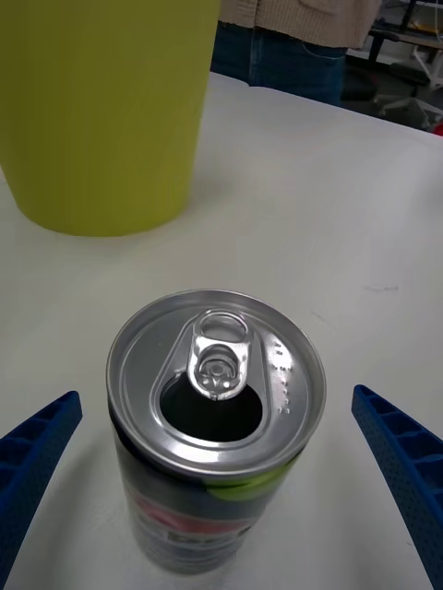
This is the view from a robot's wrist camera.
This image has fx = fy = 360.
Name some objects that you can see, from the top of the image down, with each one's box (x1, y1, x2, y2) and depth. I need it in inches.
1. yellow-green bin: [0, 0, 219, 236], 8.5 in
2. black office chair: [375, 63, 443, 130], 135.2 in

